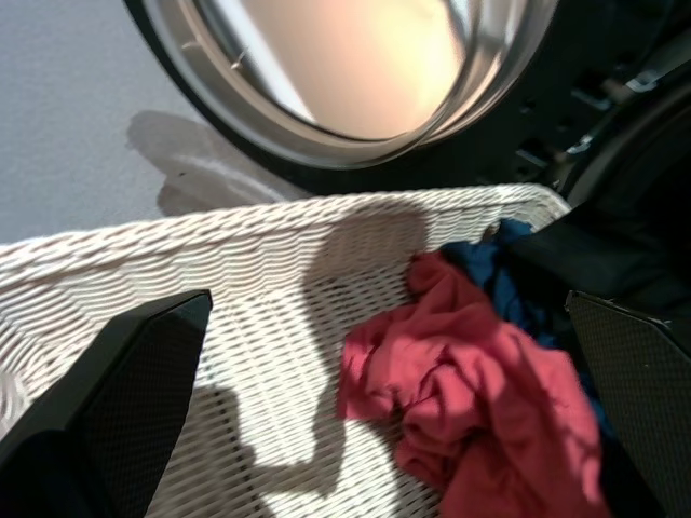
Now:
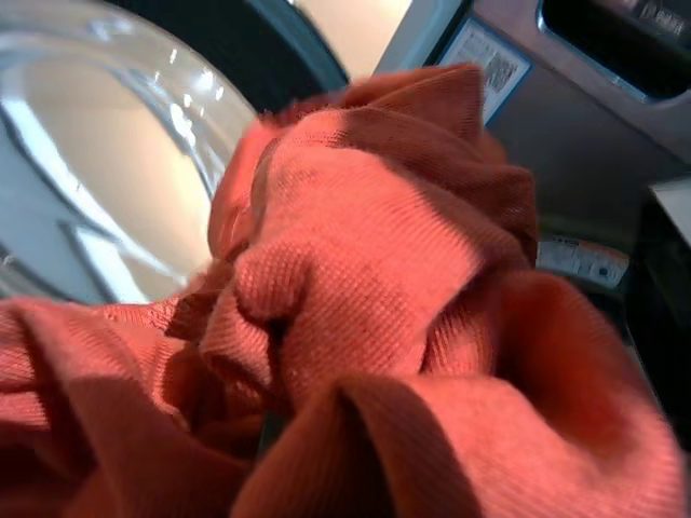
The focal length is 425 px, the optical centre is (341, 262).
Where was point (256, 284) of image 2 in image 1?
moved
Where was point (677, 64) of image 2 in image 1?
out of view
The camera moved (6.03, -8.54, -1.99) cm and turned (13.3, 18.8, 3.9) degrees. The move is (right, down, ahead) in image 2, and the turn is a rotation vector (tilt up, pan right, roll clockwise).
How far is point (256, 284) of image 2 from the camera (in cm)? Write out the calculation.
In image 1: it moved, so can't triangulate
Depth by eye ~ 8.2 cm
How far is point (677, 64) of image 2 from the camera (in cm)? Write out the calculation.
In image 1: out of view, so can't triangulate
Depth by eye ~ 22.7 cm
